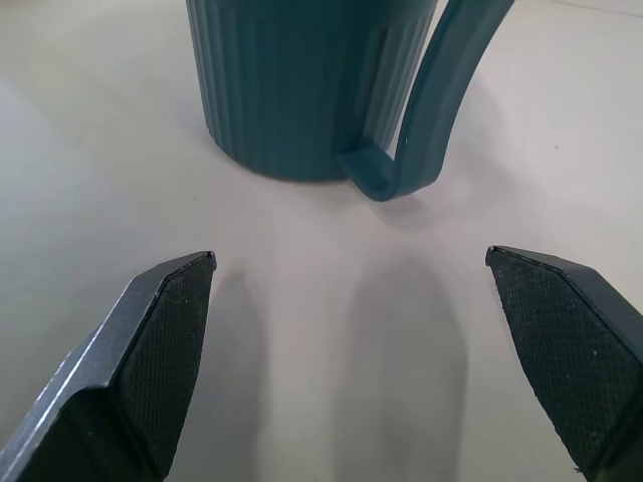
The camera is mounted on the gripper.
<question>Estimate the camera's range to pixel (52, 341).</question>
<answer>9.8 centimetres</answer>
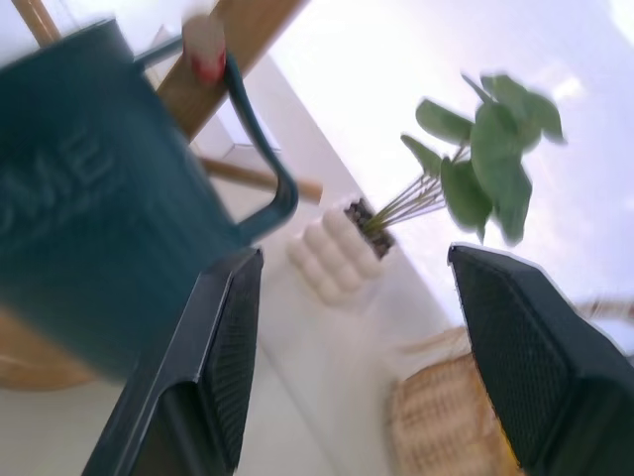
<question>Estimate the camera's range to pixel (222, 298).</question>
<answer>6.9 centimetres</answer>
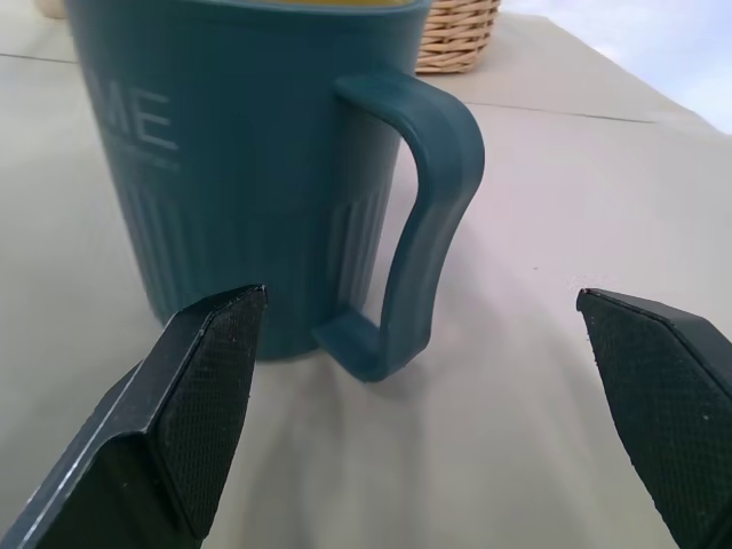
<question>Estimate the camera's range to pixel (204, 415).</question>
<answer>6.8 centimetres</answer>
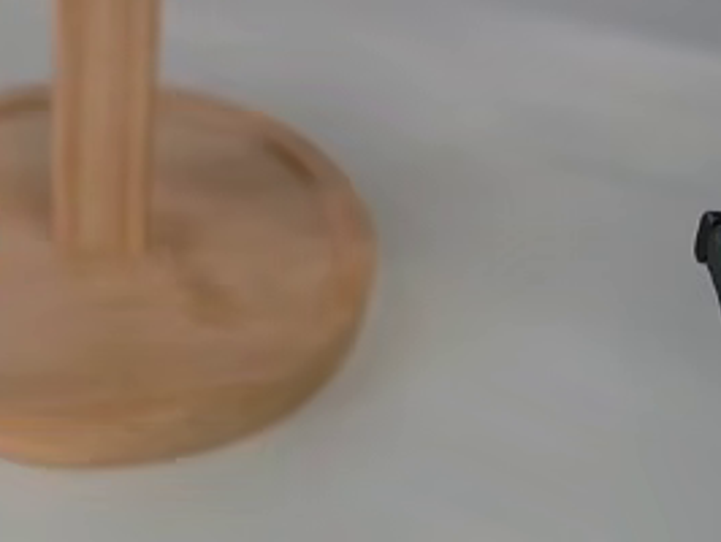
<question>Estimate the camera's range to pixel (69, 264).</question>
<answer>23.0 centimetres</answer>
